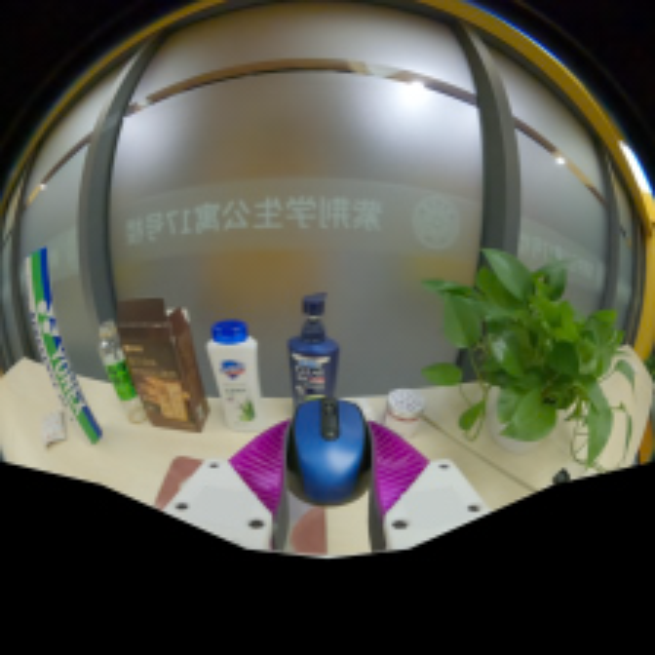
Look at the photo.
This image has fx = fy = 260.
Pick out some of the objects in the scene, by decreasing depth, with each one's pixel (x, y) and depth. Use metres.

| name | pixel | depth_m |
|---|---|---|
| white cotton swab container | [402, 413] | 0.393 |
| dark blue pump bottle | [314, 358] | 0.372 |
| white bottle with blue cap | [232, 355] | 0.355 |
| clear green plastic bottle | [112, 358] | 0.329 |
| brown cardboard box | [156, 343] | 0.321 |

